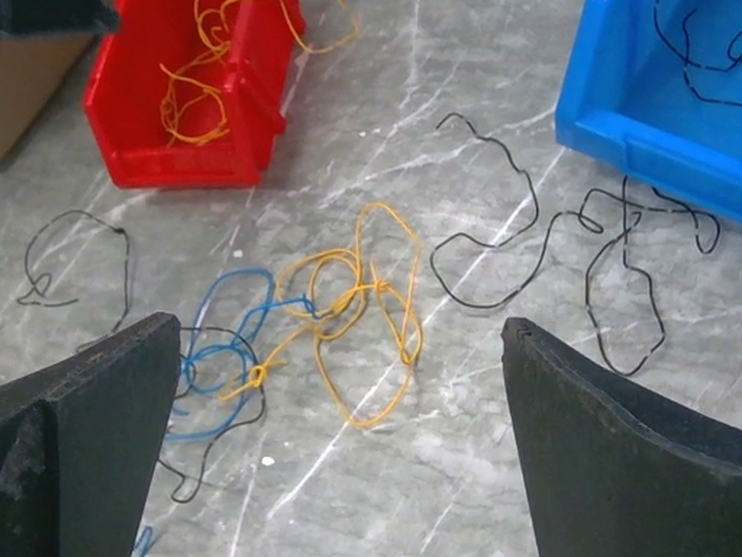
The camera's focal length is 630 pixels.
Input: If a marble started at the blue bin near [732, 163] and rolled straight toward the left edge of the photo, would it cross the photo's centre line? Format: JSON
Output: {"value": "yes"}
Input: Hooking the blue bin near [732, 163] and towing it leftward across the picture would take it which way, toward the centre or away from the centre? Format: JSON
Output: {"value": "toward the centre"}
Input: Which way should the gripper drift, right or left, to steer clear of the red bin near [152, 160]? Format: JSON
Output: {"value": "right"}
